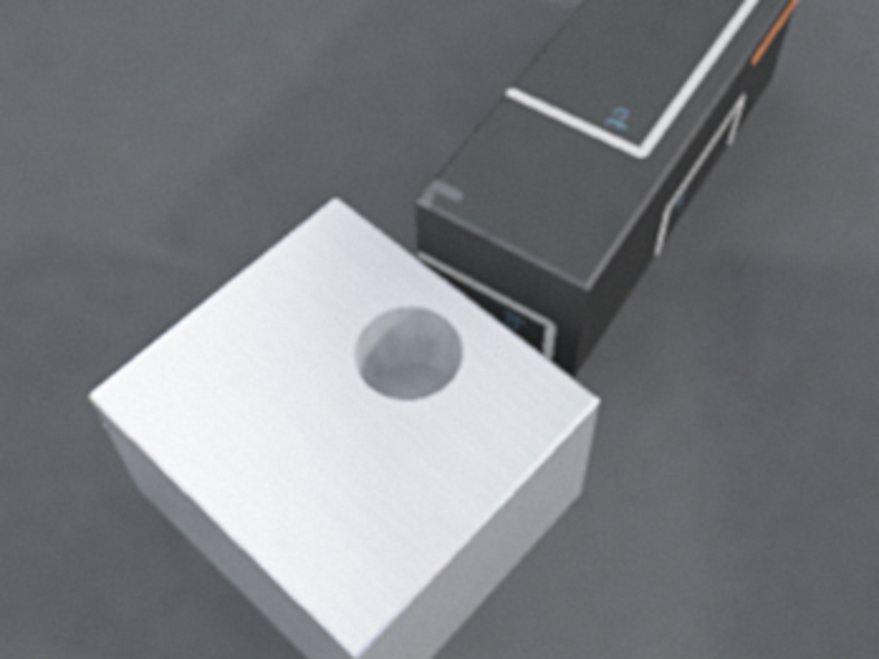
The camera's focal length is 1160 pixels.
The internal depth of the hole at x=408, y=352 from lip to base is 2.1 cm.
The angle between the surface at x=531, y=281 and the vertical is 0 deg.
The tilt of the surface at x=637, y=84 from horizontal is 0 deg.
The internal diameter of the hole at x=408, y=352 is 2.0 cm.
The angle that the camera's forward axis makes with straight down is 31 deg.
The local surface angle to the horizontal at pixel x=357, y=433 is 0 deg.
